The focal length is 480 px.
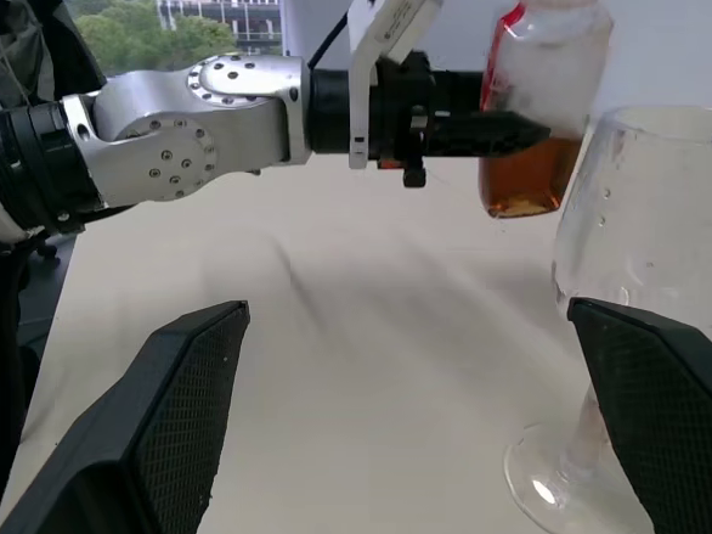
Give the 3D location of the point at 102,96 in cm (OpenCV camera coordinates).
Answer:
(-13.5, -9.1, 25.6)

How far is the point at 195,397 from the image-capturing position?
0.073 meters

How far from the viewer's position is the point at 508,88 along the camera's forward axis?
0.266 m

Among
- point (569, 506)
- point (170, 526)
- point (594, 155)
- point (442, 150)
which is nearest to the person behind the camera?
point (170, 526)

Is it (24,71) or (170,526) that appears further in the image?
(24,71)

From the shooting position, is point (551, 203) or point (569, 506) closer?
point (569, 506)

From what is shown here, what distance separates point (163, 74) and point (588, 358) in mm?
260

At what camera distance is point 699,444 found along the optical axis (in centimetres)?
6.4

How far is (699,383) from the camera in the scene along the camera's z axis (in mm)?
65

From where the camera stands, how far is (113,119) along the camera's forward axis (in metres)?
0.248

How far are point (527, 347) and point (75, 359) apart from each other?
285 mm

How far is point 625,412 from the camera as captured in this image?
0.082 m

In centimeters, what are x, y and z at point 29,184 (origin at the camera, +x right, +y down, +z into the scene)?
(-16.6, -4.2, 24.3)

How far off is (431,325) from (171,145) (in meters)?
0.199

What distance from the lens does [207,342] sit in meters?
0.079

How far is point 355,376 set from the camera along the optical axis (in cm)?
28.6

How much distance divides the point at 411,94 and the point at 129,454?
0.247 metres

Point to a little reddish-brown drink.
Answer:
[521, 180]
